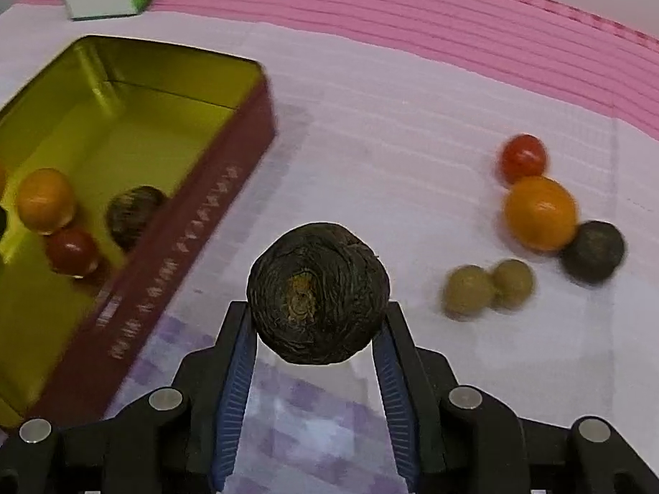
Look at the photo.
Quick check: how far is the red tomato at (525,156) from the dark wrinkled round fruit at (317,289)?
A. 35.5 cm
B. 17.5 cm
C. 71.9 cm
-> B
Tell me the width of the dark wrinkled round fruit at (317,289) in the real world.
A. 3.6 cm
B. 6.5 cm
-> A
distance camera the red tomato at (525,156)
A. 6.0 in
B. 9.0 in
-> B
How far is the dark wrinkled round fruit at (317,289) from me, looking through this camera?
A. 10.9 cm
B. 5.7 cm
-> A
